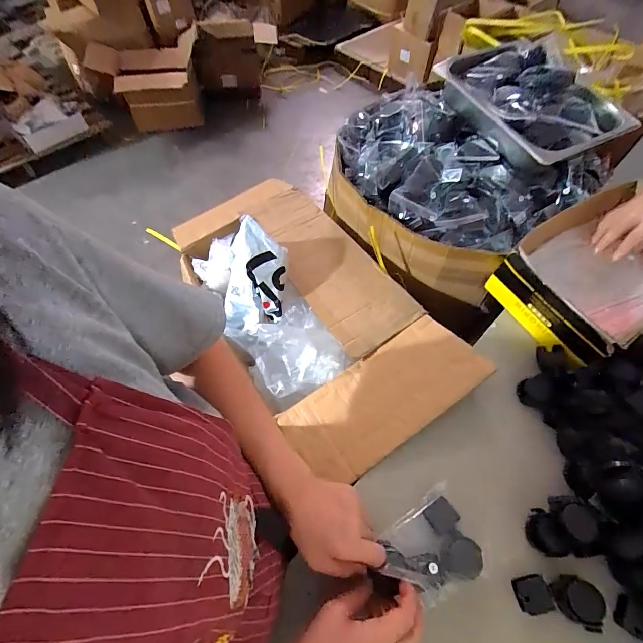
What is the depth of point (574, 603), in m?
0.386
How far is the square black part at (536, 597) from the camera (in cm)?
41.4
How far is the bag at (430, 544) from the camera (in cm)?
41.9
